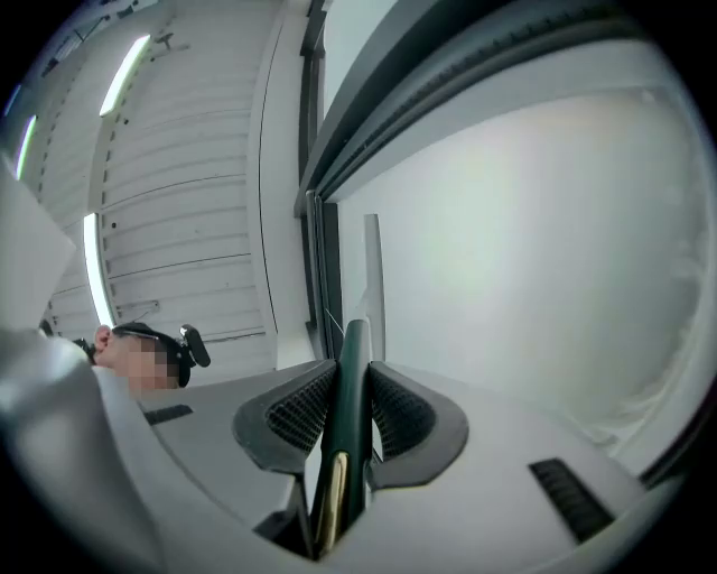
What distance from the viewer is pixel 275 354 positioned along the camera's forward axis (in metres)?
1.48

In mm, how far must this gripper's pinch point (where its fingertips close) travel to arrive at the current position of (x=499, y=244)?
186

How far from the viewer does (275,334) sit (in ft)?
4.67

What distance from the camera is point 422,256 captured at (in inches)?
10.05

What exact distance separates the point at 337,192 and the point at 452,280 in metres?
0.40

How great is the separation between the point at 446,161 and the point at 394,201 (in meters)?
0.13

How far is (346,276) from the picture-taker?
0.59 meters

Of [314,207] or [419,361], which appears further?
[314,207]

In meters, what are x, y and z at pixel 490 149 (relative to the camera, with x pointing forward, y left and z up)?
(0.125, -0.145, 0.142)

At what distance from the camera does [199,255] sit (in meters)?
1.19

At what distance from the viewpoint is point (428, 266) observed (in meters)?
0.25

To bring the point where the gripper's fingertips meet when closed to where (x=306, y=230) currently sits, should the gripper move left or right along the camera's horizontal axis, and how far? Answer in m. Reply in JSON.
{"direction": "left", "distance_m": 0.369}

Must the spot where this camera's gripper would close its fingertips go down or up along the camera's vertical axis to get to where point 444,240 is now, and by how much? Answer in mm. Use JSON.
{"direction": "up", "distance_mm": 109}

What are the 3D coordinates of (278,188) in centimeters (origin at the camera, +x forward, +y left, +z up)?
(111.2, 57.2, 69.1)

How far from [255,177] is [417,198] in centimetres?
133.7

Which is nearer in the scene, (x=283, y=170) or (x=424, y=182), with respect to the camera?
(x=424, y=182)

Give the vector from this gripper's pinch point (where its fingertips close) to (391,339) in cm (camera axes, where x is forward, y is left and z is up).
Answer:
(26.7, -9.1, -8.0)

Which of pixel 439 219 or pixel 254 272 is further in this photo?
pixel 254 272

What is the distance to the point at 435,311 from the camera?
244mm

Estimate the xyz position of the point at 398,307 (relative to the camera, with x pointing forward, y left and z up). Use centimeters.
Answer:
(33.5, -8.8, -5.3)

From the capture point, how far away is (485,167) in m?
0.14

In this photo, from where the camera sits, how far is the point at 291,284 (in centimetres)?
131.6

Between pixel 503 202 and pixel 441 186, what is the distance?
9.0 cm

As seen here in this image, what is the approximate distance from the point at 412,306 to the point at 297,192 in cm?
123.9

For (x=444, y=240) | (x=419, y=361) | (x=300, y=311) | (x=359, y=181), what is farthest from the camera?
(x=300, y=311)

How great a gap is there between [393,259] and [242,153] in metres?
1.73

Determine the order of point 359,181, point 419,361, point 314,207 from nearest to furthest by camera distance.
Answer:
point 419,361 < point 359,181 < point 314,207
